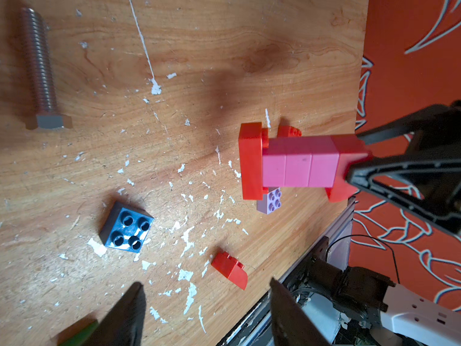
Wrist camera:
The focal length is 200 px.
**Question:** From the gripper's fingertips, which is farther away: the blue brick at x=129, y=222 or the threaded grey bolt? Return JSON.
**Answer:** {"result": "threaded grey bolt"}

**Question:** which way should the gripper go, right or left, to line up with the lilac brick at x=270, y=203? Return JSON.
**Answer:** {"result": "right"}

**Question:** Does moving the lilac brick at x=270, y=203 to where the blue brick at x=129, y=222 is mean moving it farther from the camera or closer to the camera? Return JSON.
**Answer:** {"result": "closer"}

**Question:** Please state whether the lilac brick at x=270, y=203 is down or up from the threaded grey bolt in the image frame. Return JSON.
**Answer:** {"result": "down"}

